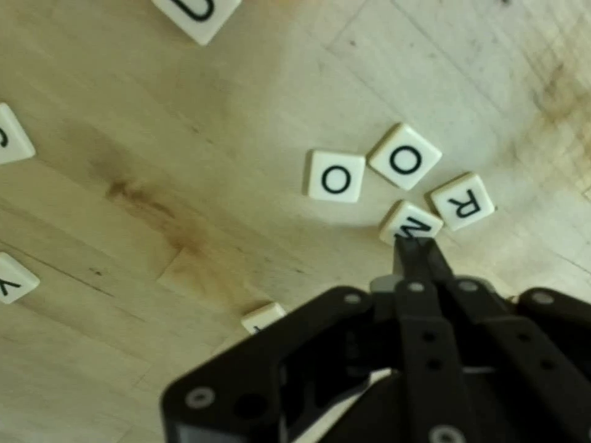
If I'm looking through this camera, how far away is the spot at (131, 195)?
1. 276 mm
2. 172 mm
2
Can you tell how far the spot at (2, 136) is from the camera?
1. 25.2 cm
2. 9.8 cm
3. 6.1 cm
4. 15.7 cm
4
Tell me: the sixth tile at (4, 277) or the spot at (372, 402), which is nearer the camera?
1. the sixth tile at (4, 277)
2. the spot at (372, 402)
2
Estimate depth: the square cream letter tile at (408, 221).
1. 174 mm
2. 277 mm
1
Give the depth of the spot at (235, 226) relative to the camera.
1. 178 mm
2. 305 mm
1
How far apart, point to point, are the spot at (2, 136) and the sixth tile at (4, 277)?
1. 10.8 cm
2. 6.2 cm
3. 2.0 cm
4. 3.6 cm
2
